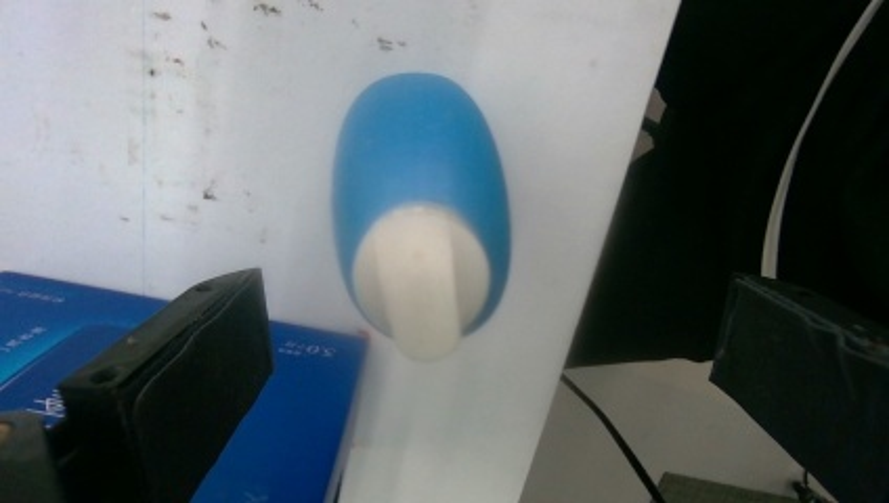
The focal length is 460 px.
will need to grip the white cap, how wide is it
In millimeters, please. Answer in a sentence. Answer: The width across the white cap works out to 33 millimeters.
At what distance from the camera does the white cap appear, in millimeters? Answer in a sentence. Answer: The white cap is at a depth of 102 millimeters.
